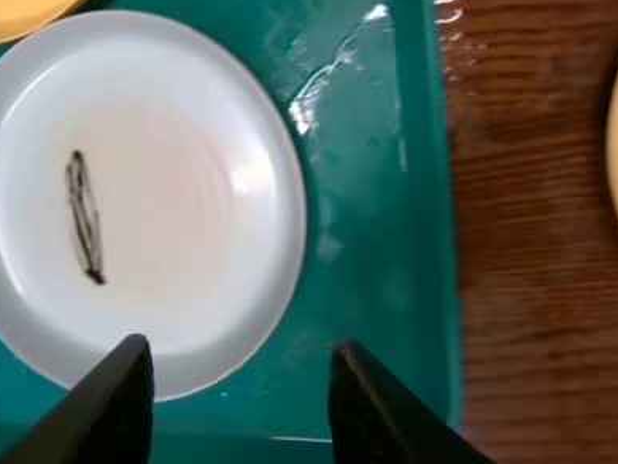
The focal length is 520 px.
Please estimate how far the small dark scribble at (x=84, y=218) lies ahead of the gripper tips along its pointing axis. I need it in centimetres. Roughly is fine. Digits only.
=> 16
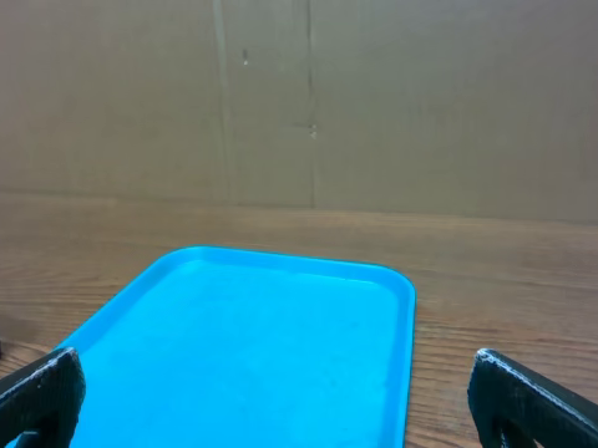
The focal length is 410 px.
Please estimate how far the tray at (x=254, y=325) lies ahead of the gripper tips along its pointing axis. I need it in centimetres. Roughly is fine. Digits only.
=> 24
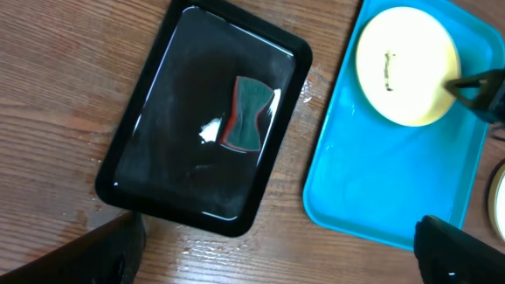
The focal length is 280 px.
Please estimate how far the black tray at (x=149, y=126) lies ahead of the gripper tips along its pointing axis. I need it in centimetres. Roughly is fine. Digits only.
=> 25
